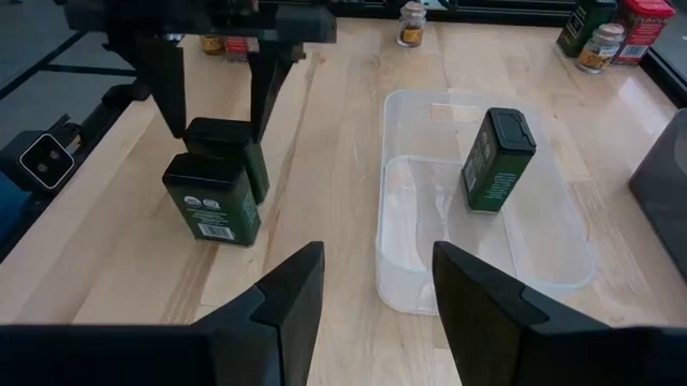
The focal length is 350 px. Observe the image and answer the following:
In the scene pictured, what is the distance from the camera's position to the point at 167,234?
0.321 m

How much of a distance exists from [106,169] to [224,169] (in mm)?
201

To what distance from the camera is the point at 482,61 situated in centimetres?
52.7

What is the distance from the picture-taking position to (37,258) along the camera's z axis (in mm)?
302

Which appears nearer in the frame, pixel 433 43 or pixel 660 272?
pixel 660 272

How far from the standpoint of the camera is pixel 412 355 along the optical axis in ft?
0.838

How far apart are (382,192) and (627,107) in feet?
1.206

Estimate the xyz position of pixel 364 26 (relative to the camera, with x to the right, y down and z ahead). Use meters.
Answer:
(0.034, -0.292, 0.601)

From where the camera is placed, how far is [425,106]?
452 mm

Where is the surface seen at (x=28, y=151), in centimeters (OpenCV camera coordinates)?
(-29.2, -3.9, 31.6)

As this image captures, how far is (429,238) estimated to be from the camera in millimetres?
322

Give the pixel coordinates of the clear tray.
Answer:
[558,272]

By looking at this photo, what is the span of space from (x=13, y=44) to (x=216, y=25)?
3046mm

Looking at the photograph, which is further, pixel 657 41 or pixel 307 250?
pixel 657 41

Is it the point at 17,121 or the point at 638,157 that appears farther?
the point at 17,121

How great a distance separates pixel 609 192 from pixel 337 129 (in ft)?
0.993

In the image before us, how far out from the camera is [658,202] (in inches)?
12.76

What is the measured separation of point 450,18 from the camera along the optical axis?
613mm
